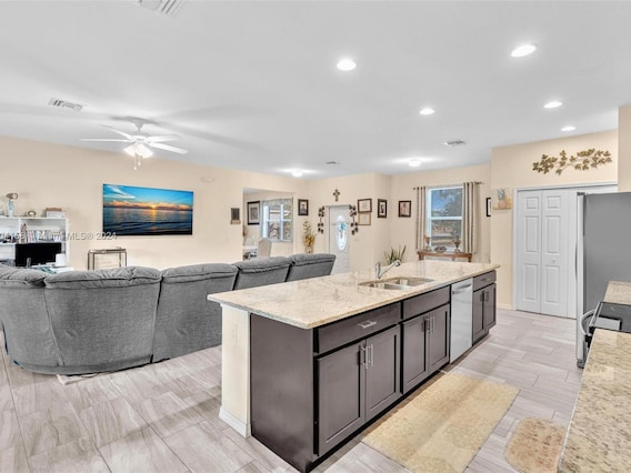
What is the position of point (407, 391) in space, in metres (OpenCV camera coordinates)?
(0.69, 1.16, 2.49)

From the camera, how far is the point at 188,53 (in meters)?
2.57

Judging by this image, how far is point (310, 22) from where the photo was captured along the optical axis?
215 centimetres

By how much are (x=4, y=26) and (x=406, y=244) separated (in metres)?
7.00

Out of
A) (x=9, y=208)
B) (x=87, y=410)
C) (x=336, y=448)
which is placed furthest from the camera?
(x=9, y=208)

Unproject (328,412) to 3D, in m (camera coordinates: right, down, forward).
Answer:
(0.07, 0.98, 1.87)

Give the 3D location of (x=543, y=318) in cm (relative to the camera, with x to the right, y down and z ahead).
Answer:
(334, 119, 476)

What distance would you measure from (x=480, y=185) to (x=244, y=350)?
5.99 metres

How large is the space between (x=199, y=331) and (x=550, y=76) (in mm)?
4050

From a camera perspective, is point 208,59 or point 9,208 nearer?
point 208,59

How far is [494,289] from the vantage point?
408 centimetres

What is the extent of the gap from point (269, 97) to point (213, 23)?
120 centimetres

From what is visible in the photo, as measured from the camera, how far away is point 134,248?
6.22 metres

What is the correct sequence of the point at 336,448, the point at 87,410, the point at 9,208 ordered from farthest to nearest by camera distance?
the point at 9,208 → the point at 87,410 → the point at 336,448

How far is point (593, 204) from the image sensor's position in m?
2.97

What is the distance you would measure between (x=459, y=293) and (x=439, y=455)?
1590 mm

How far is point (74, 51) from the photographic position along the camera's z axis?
101 inches

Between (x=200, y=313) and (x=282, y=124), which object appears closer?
(x=200, y=313)

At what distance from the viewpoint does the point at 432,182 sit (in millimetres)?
7263

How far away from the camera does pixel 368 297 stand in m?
2.28

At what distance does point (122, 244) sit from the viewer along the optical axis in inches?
239

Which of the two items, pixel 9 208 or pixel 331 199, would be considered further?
pixel 331 199

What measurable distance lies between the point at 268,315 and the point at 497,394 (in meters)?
2.03
